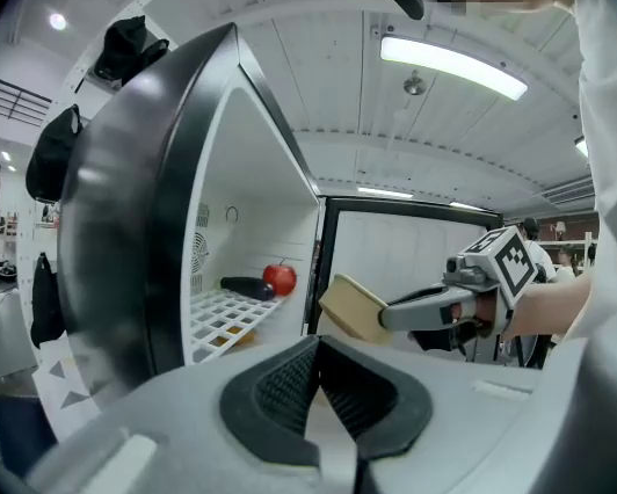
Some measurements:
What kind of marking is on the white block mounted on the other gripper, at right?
black-and-white square fiducial marker

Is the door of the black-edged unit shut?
no, it's open

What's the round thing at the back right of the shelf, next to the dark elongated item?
a red apple or similar fruit

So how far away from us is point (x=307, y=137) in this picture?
261.7 cm.

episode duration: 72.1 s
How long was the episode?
The episode lasted 72.1 s.

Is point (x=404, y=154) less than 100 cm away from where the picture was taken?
Nope.

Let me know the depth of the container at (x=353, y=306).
20.1 cm.

